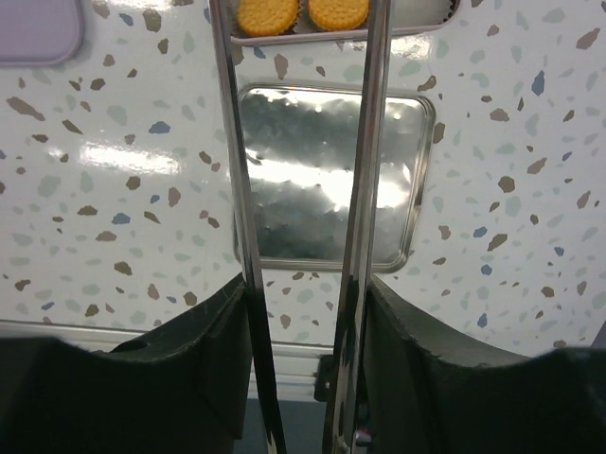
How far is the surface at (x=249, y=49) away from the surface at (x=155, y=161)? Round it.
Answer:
~13 centimetres.
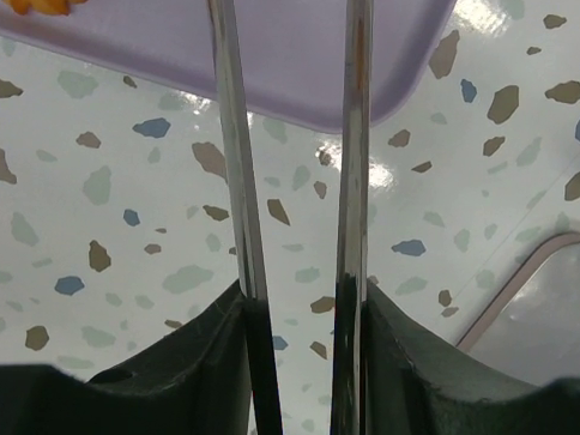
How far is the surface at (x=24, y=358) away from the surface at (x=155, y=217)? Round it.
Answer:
~13 centimetres.
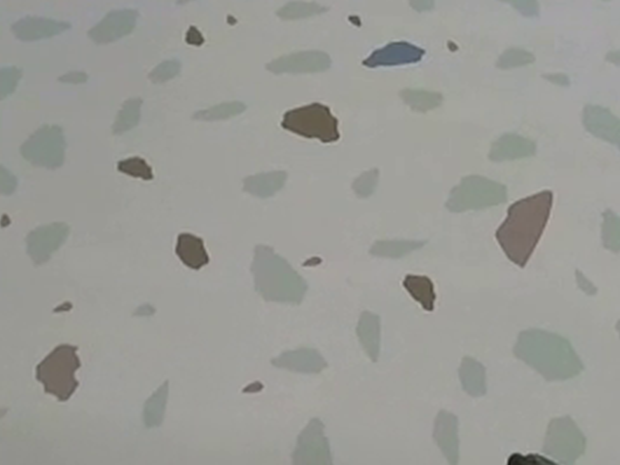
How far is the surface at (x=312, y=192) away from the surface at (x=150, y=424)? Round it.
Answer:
~8 centimetres.
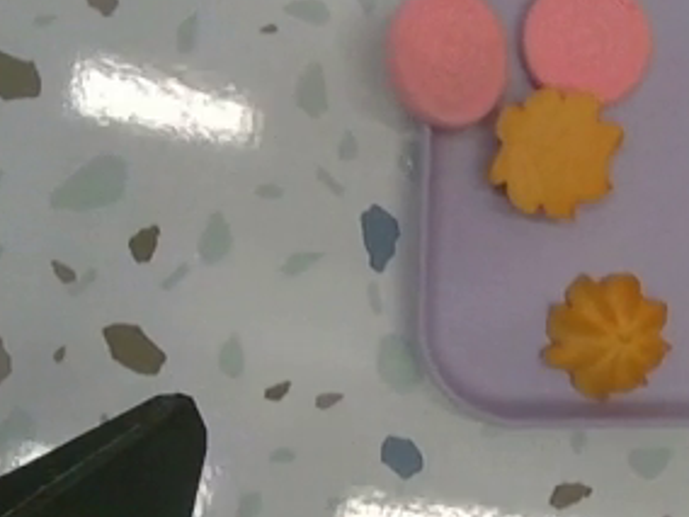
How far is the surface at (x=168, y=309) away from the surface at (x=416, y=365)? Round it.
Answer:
~8 centimetres.
